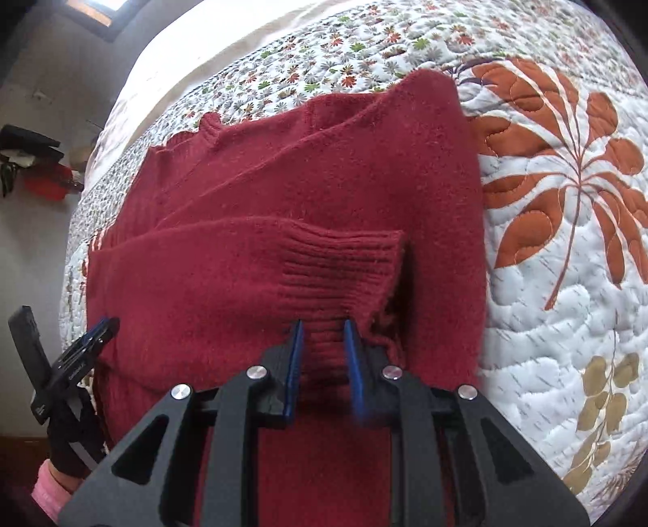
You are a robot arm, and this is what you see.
Operator: Pixel (x=166, y=375) is how far from the camera? Use a full sentence.
Robot: From the lens, pixel (x=166, y=375) is about 141 millimetres away.
Operator: Which lies at a shorter distance from the camera: pixel (x=325, y=192) or pixel (x=163, y=243)? Use a full sentence.
Robot: Of pixel (x=325, y=192) and pixel (x=163, y=243), the lower depth value goes to pixel (x=325, y=192).
Operator: the depth at pixel (x=261, y=380)? Use a full sentence.
Robot: Seen from the camera, pixel (x=261, y=380) lies at a depth of 72 millimetres.
Operator: Which lies at the greater depth: pixel (x=446, y=91) or pixel (x=147, y=161)? Use a full sentence.
Robot: Depth comparison of pixel (x=446, y=91) and pixel (x=147, y=161): the farther is pixel (x=147, y=161).
Operator: What is the distance between the camera and pixel (x=331, y=363)? Use a full sentence.
Robot: In camera coordinates, pixel (x=331, y=363) has a depth of 109 millimetres.
